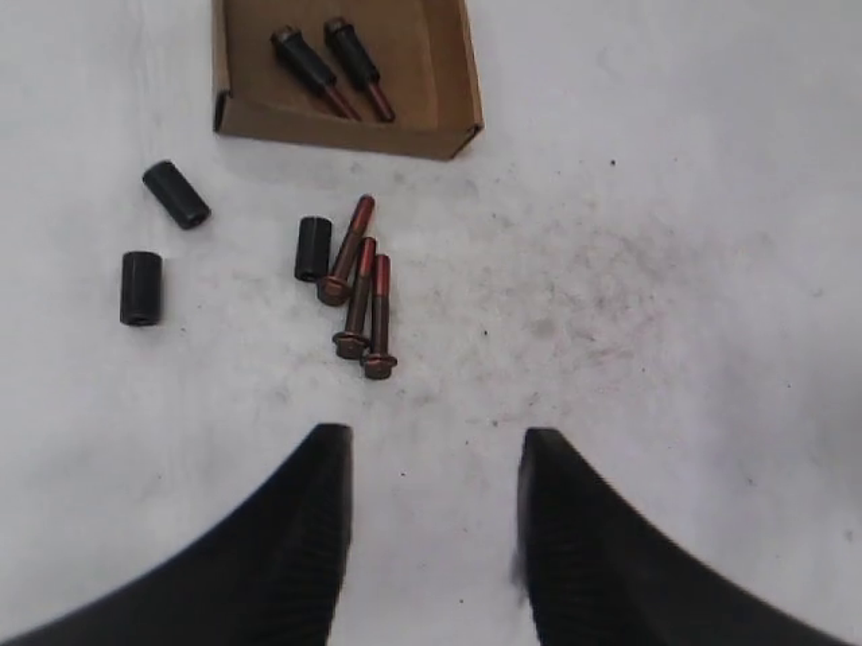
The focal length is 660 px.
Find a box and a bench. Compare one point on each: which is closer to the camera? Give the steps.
Box: at (337, 133), depth ≈ 38.4 cm
Bench: at (645, 271), depth ≈ 46.5 cm
Depths: 38.4 < 46.5
Answer: box
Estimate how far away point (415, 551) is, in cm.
33.8
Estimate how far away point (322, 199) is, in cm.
38.6
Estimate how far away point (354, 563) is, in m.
0.325
